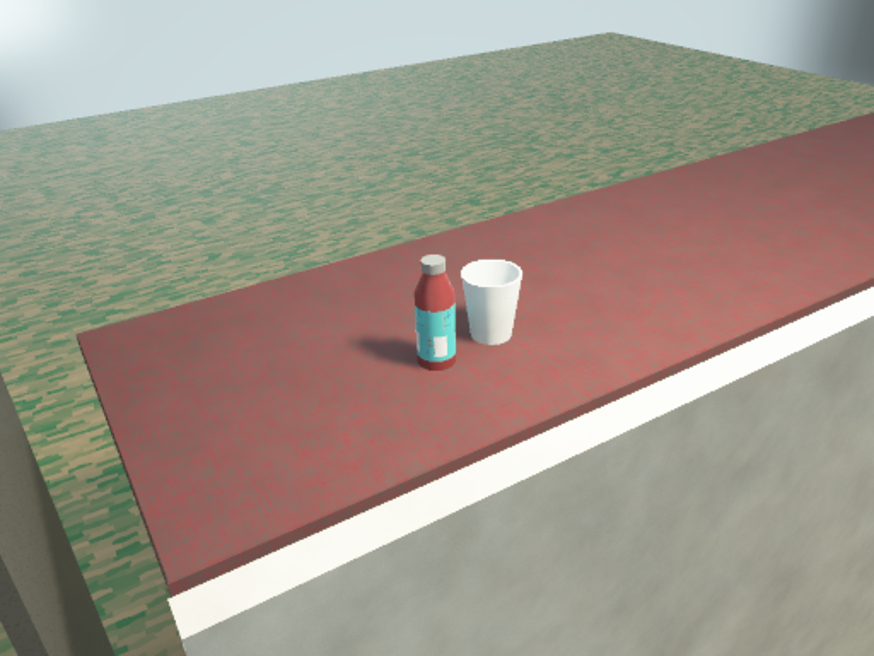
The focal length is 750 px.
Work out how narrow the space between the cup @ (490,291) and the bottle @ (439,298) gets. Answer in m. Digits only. 0.033
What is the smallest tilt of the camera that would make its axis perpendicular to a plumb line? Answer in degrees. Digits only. 31
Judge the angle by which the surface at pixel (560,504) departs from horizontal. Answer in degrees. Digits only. 90
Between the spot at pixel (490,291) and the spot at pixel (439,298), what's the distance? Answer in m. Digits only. 0.083
